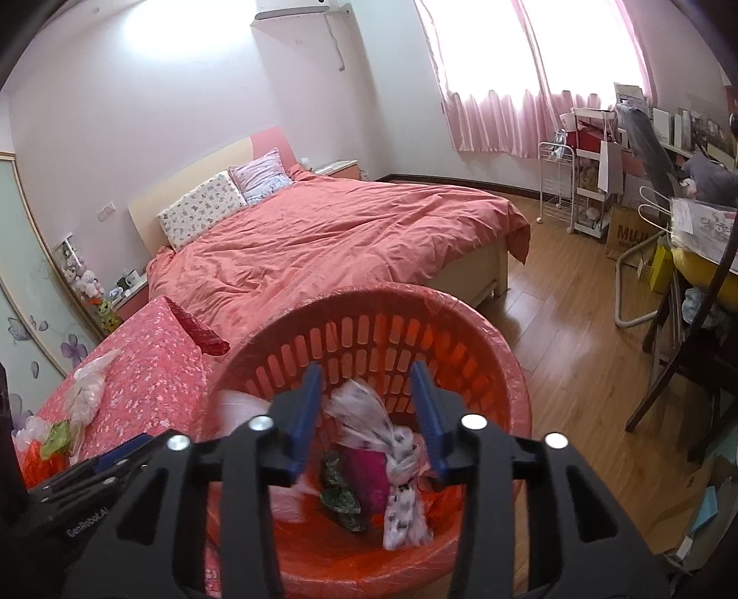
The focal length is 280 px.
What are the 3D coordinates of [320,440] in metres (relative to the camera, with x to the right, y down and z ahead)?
(-0.066, 0.196, 0.362)

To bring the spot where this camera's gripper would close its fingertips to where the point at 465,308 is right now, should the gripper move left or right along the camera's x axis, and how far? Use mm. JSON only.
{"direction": "right", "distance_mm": 79}

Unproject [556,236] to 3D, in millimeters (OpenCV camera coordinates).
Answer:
(1167, -405, 1443)

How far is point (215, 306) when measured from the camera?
2.800 feet

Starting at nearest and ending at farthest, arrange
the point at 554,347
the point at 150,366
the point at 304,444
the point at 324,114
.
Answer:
the point at 304,444, the point at 150,366, the point at 554,347, the point at 324,114

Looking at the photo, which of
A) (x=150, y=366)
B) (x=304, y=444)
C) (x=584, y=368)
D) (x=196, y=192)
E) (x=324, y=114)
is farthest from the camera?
(x=324, y=114)

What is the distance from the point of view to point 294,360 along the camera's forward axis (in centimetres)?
31.1

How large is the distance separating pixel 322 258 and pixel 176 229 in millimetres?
1560

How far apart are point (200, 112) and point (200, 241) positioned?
1.18 metres

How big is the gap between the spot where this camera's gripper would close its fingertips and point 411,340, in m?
0.18

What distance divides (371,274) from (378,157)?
8.751 feet

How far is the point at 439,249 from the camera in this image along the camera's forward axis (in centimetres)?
79.3

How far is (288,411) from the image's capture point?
8.3cm

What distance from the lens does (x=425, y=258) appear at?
0.77 m

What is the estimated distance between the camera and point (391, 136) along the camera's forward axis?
2.66 meters

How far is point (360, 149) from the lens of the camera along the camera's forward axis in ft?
8.97

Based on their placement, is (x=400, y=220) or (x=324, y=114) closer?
(x=400, y=220)

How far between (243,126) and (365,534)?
2694 mm

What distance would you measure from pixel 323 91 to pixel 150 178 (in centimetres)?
181.1

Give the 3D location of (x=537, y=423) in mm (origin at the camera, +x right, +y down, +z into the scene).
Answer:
(545, 389, 729)

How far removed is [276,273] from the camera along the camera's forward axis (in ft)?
3.05

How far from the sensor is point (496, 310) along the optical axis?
1160mm

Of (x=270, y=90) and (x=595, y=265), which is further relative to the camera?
(x=270, y=90)

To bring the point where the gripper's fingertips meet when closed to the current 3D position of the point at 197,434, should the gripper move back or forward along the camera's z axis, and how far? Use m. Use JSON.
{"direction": "forward", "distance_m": 0.065}

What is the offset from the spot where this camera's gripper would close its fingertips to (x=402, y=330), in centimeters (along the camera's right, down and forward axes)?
(3.6, -0.6, 16.6)

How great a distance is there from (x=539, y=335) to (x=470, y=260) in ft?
1.42

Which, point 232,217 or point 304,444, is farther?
point 232,217
